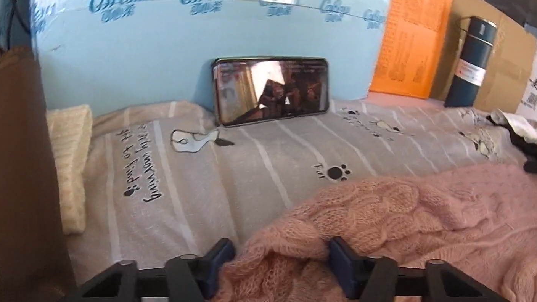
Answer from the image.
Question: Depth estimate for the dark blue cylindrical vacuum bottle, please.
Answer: 47.4 cm.

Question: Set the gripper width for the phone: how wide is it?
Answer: 7.4 cm.

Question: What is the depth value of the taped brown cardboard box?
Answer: 55.3 cm.

